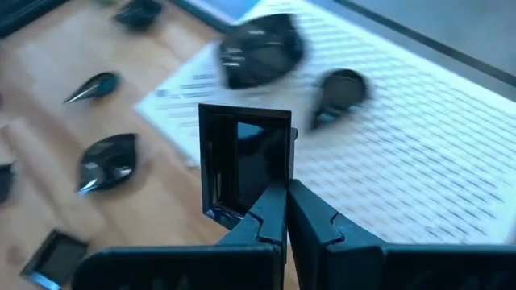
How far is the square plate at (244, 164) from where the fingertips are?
approx. 0.03 metres
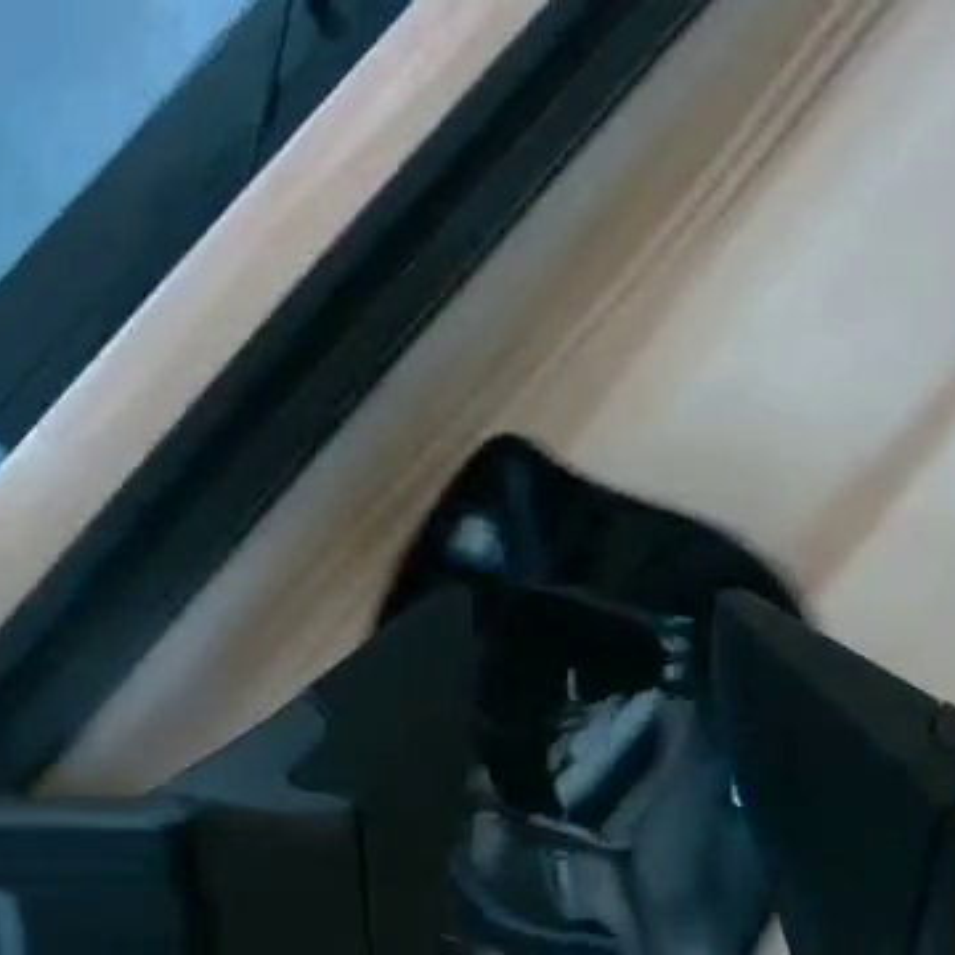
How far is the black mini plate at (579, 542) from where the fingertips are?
approx. 0.05 metres
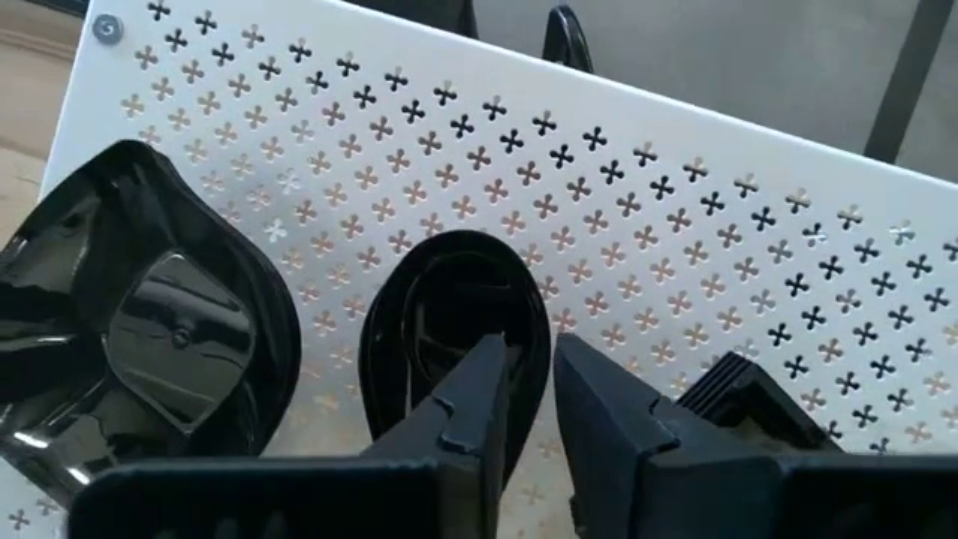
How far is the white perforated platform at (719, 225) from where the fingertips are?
approx. 0.08 metres
